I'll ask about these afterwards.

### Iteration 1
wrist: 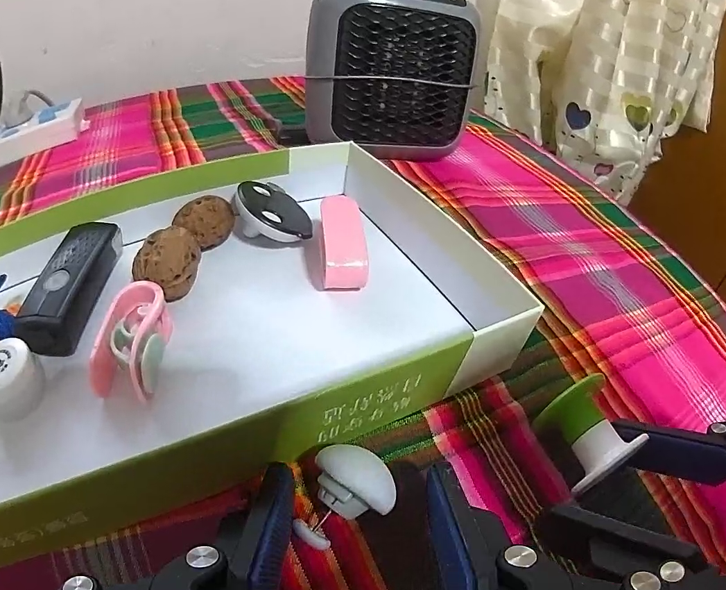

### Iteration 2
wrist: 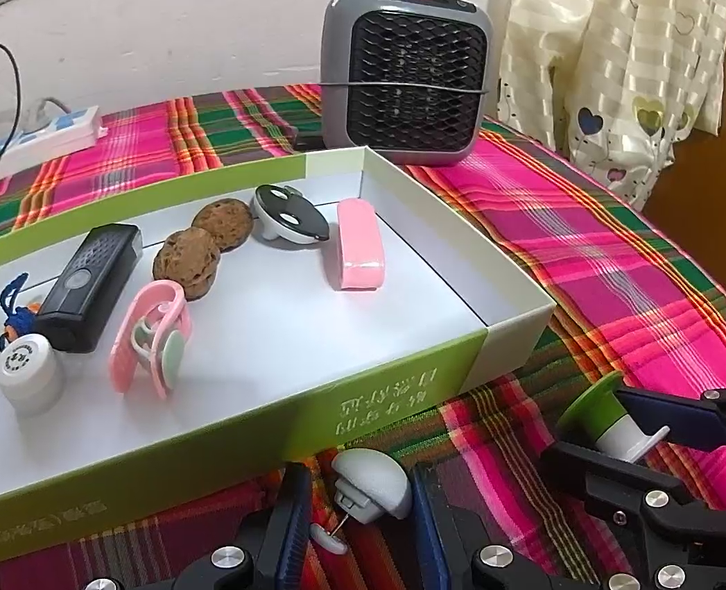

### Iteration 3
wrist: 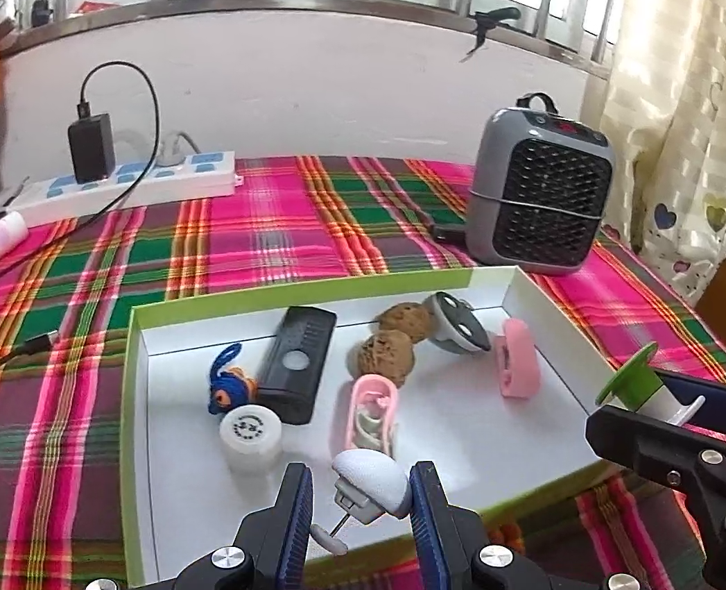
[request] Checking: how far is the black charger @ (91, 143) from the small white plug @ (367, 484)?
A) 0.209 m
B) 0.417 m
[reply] B) 0.417 m
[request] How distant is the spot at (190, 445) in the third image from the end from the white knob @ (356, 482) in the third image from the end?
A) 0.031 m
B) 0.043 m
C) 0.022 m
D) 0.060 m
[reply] B) 0.043 m
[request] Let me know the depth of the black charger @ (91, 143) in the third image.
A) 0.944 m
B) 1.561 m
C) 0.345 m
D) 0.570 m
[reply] C) 0.345 m
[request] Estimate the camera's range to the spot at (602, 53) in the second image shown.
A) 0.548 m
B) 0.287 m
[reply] A) 0.548 m
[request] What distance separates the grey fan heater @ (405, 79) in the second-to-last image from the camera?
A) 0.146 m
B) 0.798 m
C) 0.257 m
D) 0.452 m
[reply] C) 0.257 m
